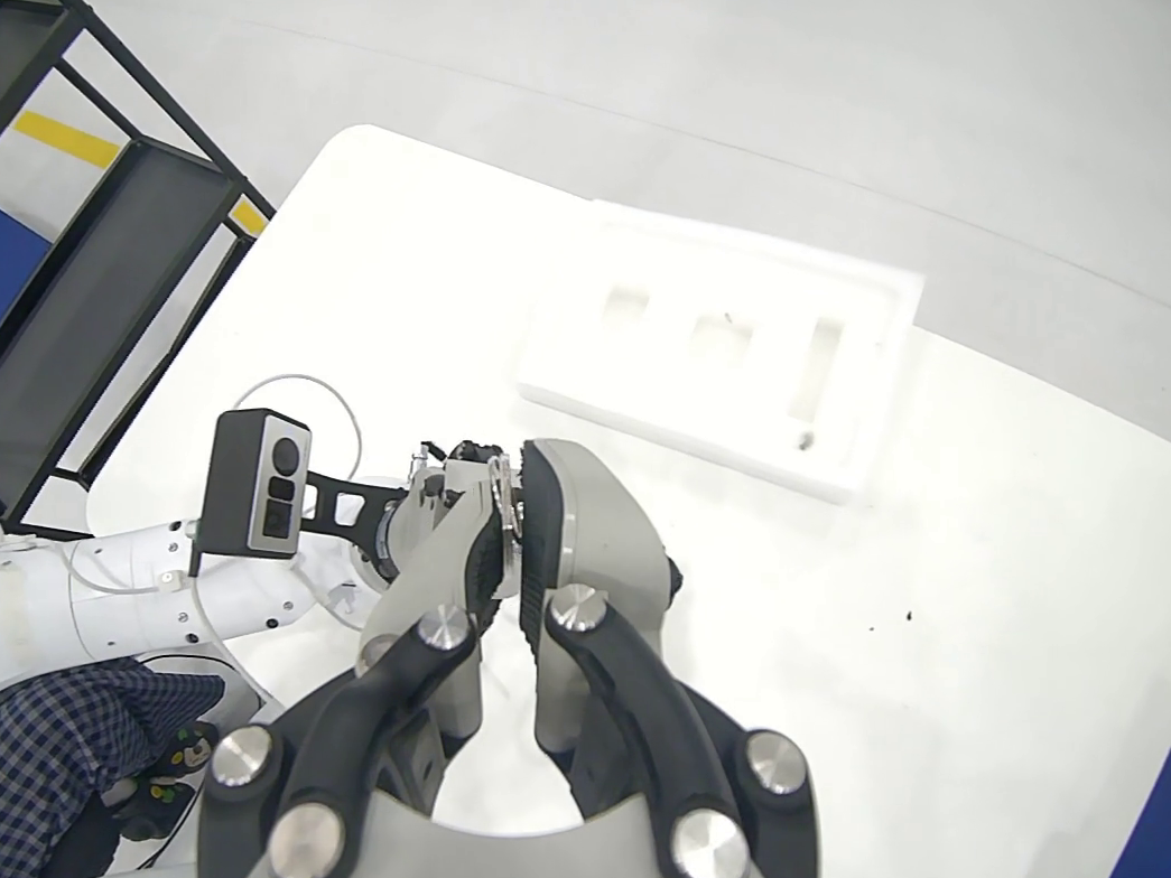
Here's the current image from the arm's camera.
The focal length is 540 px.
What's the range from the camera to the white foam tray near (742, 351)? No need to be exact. Maybe 46 cm.
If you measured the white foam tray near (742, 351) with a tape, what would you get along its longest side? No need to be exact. I'd say 31 cm.
